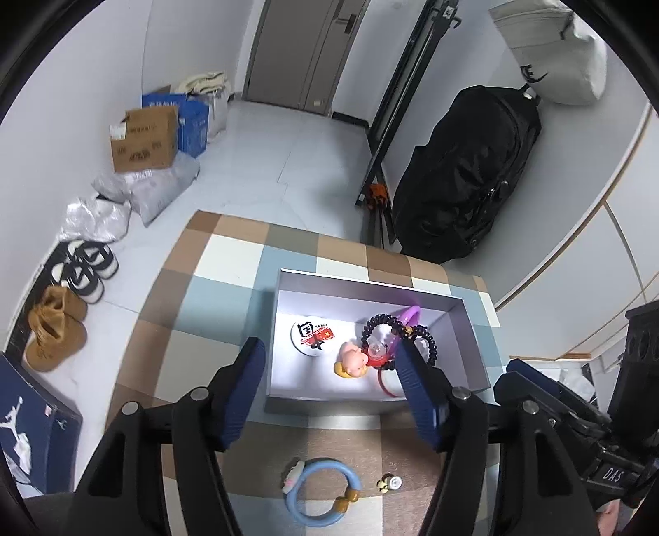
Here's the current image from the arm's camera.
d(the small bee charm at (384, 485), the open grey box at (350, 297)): 16.7 cm
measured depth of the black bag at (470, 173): 38.3 cm
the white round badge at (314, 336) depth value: 22.3 cm
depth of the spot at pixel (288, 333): 22.2 cm
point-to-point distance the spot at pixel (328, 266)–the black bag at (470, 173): 32.8 cm
